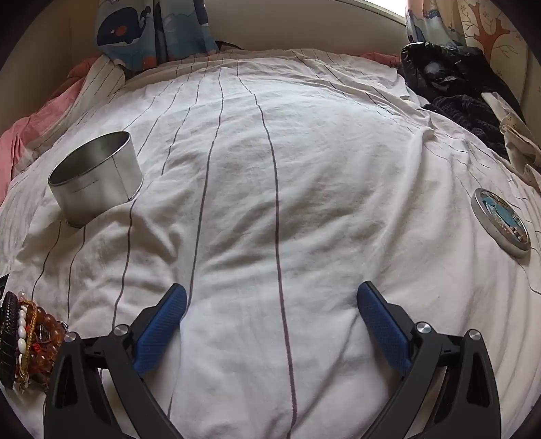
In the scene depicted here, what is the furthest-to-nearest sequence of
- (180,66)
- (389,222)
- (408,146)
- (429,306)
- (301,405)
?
(180,66), (408,146), (389,222), (429,306), (301,405)

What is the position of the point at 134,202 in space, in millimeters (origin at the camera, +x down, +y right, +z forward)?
(-14, -98, 129)

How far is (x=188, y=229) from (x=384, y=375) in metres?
0.138

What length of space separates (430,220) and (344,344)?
4.47 inches

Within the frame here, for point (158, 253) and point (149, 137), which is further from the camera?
point (149, 137)

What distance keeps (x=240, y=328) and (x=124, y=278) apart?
0.263 feet

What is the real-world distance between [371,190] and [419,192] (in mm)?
47

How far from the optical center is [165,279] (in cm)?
10.9

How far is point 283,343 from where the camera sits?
8.2cm

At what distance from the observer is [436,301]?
82mm

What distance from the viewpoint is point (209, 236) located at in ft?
0.421

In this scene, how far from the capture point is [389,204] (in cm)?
14.0

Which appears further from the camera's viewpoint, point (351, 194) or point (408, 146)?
point (408, 146)

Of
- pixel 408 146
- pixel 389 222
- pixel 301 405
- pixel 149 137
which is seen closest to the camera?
pixel 301 405

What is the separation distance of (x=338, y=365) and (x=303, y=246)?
0.069 meters

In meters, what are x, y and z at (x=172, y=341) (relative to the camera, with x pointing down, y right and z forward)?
(0.058, -0.047, 0.081)

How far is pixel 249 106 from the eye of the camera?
274 mm

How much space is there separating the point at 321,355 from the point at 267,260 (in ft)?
0.197

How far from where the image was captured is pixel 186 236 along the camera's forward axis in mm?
126

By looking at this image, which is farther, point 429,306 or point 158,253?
point 158,253

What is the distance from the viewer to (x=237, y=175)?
0.157m

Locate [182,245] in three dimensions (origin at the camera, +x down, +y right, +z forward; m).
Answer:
(0.016, -0.055, 0.124)

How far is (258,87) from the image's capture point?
393 millimetres
